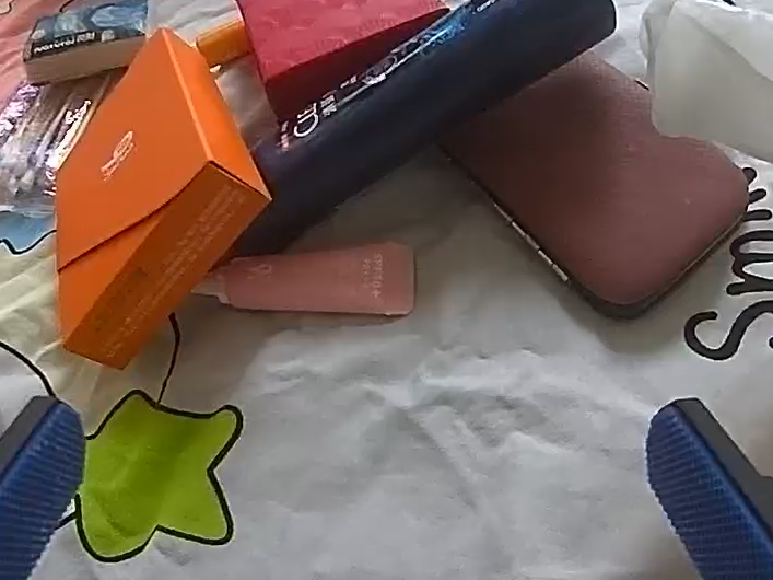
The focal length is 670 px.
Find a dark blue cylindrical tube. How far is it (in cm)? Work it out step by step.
Location: (428, 92)
Opposite edges: (380, 60), (435, 145)
Span in pixels = sqrt((435 - 380)^2 + (145 - 60)^2) = 101 px
Actual span ≈ 2.9 cm
Distance = focal length * actual span / span in pixels = 670 * 2.9 / 101 = 19.2 cm
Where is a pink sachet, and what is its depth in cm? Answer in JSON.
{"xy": [330, 282], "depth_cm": 20.0}
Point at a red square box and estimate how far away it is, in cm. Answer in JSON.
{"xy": [335, 21], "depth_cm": 22.7}
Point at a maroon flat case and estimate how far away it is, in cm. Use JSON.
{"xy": [605, 189], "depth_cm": 18.4}
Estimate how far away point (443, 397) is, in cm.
17.2
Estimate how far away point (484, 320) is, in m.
0.183
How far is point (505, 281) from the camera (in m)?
0.189
